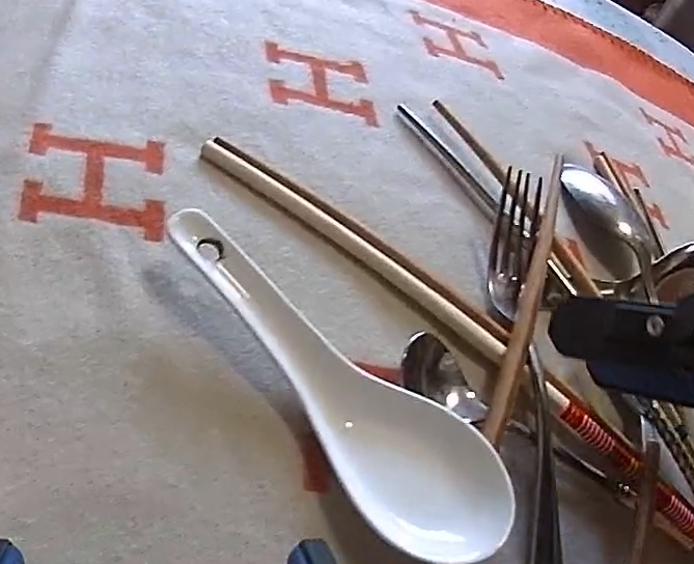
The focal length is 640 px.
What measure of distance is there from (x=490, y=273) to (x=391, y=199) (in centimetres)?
4.5

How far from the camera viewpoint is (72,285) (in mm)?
168

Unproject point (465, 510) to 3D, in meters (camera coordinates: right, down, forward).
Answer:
(0.034, 0.058, 0.161)

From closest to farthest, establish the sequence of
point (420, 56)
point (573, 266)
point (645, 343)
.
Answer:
point (645, 343) < point (573, 266) < point (420, 56)

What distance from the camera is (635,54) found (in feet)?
1.50

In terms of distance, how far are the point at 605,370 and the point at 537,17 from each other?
31.0 cm

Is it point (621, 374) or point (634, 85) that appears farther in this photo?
point (634, 85)

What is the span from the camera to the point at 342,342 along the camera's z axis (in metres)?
0.19

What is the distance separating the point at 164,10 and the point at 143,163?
0.328 ft

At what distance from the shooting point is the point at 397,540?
0.487 ft

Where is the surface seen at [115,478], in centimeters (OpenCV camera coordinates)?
(-5.6, 4.8, 14.3)

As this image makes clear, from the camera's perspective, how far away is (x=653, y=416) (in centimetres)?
21.7

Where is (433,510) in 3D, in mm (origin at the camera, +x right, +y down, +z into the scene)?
(25, 58, 160)

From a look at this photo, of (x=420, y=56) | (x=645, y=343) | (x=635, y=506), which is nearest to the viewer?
(x=645, y=343)

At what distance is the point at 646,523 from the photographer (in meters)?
0.18

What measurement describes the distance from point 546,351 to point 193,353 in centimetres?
12.7

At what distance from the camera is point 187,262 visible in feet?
0.61

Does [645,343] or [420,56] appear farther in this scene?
[420,56]

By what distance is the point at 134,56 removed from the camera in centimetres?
23.4

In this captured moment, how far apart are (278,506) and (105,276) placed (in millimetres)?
81

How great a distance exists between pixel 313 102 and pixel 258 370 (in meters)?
0.12

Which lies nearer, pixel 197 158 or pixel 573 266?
pixel 197 158

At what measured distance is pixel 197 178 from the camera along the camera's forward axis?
0.21m
